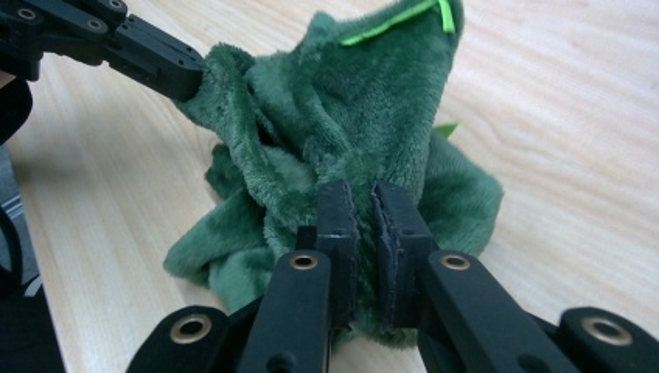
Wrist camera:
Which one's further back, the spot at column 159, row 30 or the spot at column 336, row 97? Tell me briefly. The spot at column 159, row 30 is the more distant one.
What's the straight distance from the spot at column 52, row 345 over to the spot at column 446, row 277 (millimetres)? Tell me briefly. 215 mm
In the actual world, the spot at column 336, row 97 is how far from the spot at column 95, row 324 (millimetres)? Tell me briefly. approx 165 mm
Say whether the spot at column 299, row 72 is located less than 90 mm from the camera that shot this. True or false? False
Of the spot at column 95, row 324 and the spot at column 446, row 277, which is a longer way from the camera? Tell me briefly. It would be the spot at column 95, row 324.
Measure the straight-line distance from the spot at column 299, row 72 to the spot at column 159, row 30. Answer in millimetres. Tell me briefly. Around 81 mm.
